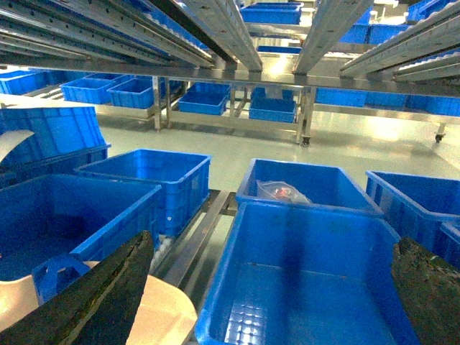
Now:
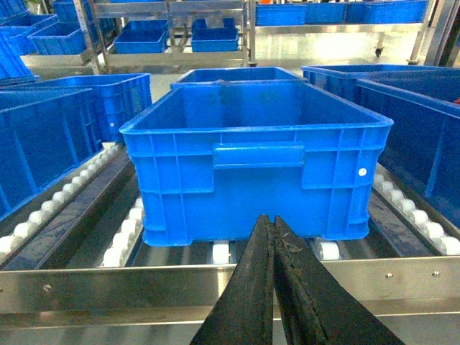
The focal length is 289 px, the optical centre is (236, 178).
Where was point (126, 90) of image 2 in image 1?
[188, 182]
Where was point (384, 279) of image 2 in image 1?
out of view
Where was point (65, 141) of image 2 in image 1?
hidden
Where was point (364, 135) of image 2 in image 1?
out of view
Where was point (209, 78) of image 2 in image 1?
[271, 178]
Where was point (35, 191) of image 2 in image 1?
hidden
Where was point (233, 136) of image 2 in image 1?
out of view
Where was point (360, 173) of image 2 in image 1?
out of view
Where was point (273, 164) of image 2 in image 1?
out of view
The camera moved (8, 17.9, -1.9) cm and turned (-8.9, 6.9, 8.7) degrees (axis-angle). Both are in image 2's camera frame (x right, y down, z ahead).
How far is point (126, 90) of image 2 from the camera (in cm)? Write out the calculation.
Same point in image 1: (188, 182)
Lens distortion: small
Corrected for the turn = (188, 182) rotated by (8.9, -6.9, -8.7) degrees = (149, 147)
Disparity in y = 147 - 90 = 57 px
Pixels from centre = 147 - 178 = -31 px
Depth = (focal length · move down - pixels from centre · move ahead) / disparity = (289 · 17.9 - (-31) · (-1.9)) / 57 = (5173.1 - 58.9) / 57 = 5114.2 / 57 = 89.7 cm
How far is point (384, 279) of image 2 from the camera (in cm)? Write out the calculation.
Same point in image 1: out of view, so can't triangulate
Depth by eye ≈ 36.2 cm
